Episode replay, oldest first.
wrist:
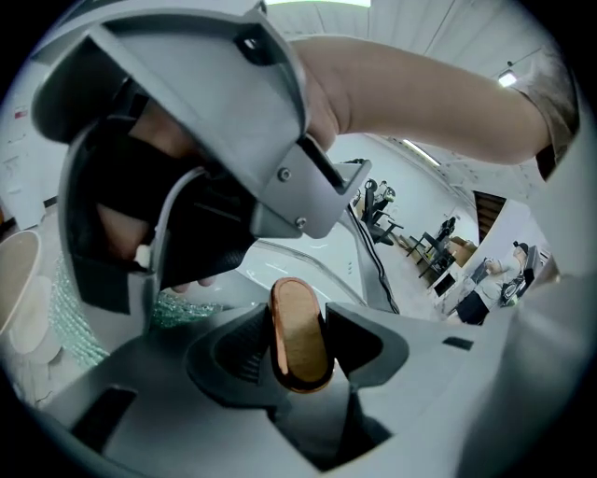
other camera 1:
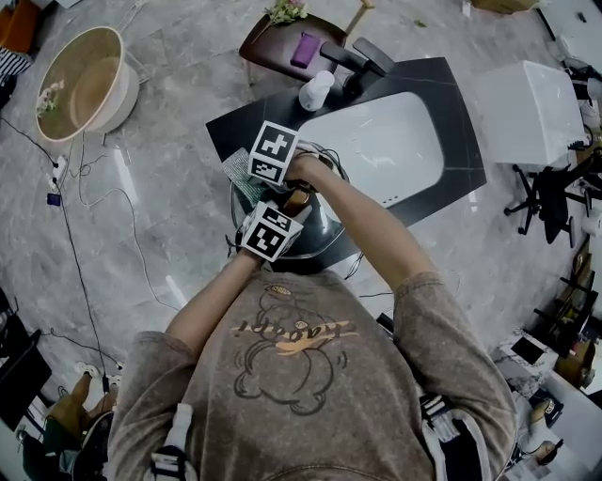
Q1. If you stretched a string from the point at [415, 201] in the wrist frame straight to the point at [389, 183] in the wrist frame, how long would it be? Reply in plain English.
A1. Between the point at [415, 201] in the wrist frame and the point at [389, 183] in the wrist frame, the distance is 3.7 ft.

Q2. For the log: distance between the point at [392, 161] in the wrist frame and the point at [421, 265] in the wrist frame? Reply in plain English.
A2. Going straight from the point at [392, 161] in the wrist frame to the point at [421, 265] in the wrist frame covers 11.0 ft.

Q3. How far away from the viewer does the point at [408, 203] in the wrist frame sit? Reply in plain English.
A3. The point at [408, 203] in the wrist frame lies at roughly 13.2 ft from the camera.

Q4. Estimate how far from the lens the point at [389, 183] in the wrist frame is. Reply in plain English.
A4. The point at [389, 183] in the wrist frame has a depth from the camera of 13.3 ft.

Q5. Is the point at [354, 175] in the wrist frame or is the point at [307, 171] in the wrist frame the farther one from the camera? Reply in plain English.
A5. From the camera's viewpoint, the farther of the point at [354, 175] in the wrist frame and the point at [307, 171] in the wrist frame is the point at [354, 175] in the wrist frame.

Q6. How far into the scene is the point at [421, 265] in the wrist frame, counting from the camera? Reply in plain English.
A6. The distance between the lens and the point at [421, 265] in the wrist frame is 9.9 ft.

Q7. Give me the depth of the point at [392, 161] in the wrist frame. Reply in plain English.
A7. The estimated depth of the point at [392, 161] in the wrist frame from the camera is 12.5 ft.

